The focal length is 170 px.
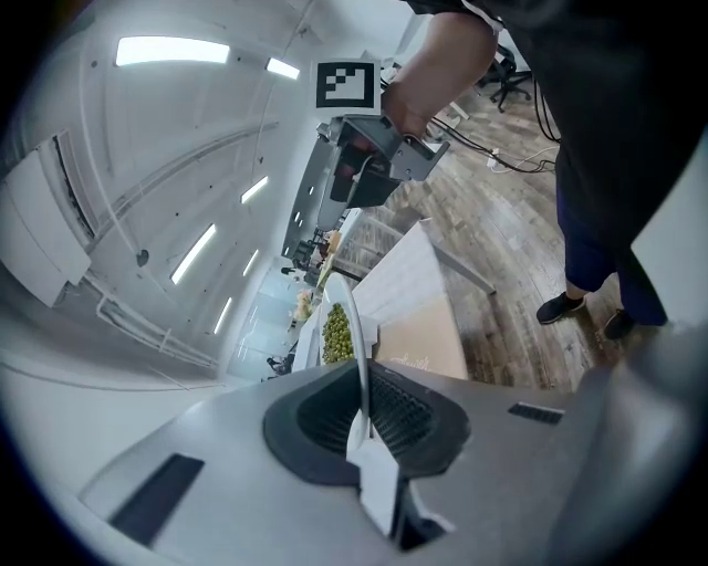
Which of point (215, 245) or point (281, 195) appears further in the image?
point (281, 195)

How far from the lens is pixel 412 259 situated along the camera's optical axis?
23.69 inches

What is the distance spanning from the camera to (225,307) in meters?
4.172

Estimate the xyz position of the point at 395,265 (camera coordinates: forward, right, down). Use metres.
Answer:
(0.695, 0.166, -0.065)

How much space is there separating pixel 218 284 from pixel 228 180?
126.45 inches

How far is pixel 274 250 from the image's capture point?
5518 mm

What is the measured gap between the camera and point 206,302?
408.9 centimetres

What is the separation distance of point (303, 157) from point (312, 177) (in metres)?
0.625

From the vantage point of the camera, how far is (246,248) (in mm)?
5171

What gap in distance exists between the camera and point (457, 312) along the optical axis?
43.96 inches

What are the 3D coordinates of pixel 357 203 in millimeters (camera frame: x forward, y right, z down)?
(215, 2, -105)

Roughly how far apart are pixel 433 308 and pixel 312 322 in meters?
0.404

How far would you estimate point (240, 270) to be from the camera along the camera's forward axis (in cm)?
490.4

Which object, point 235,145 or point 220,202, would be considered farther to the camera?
point 220,202

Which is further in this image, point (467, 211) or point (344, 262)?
point (344, 262)

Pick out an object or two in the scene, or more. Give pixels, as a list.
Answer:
- food [335,333]
- plate [344,304]

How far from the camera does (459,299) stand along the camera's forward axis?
1136mm

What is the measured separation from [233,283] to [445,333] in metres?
5.974
